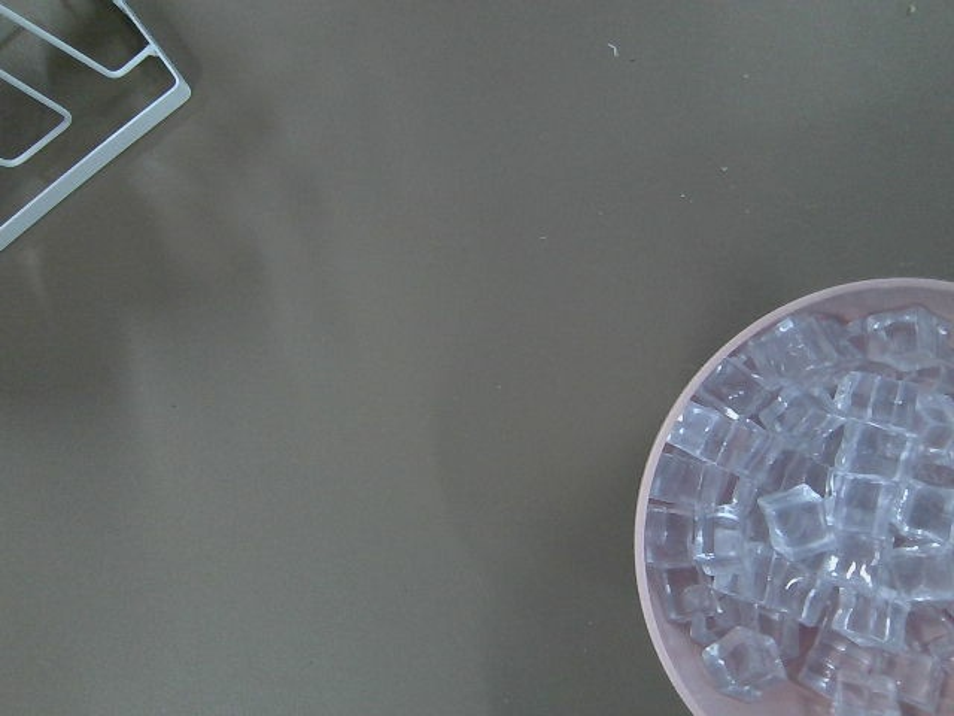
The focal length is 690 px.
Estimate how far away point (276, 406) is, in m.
0.36
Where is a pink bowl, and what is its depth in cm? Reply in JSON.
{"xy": [850, 302], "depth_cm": 26.5}
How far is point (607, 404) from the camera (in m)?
0.35
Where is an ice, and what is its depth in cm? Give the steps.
Position in the image: (743, 664)
Opposite edges: (714, 685), (774, 643)
Apparent size = √((774 − 714)² + (685 − 643)²) = 73 px
Actual size ≈ 3.2 cm
Depth = focal length × actual size / apparent size = 690 × 3.2 / 73 = 30.2 cm
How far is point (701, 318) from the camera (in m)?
0.35
